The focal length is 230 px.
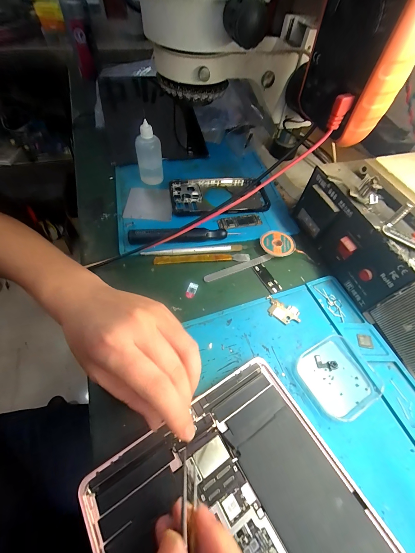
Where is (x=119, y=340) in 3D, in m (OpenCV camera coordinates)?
(-0.060, 0.044, 0.158)

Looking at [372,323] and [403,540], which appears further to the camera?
[372,323]

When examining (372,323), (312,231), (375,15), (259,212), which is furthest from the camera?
(259,212)

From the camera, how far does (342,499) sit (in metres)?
0.17

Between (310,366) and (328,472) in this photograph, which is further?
(310,366)

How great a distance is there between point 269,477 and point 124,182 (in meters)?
0.40

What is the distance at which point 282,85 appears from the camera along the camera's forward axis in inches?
11.30

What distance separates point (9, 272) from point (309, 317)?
32.0cm

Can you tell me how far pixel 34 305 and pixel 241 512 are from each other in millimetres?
1098

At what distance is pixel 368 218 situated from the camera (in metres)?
0.23

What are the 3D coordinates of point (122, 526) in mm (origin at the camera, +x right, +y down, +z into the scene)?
(-58, 171, 159)

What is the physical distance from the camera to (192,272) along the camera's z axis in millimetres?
282

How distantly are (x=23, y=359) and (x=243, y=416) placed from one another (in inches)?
40.89

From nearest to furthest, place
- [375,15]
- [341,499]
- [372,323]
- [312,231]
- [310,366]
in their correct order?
[375,15] → [341,499] → [310,366] → [372,323] → [312,231]

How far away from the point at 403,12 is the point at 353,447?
0.31 meters

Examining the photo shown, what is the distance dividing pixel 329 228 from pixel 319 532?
26.9cm

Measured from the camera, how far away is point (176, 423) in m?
0.15

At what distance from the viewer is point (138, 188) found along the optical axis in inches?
14.02

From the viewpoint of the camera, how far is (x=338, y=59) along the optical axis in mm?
187

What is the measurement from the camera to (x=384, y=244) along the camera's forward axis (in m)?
0.22

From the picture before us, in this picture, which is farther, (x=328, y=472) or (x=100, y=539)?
(x=328, y=472)

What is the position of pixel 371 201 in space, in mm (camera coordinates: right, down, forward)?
(168, -77, 238)

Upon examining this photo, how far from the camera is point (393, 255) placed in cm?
21.3
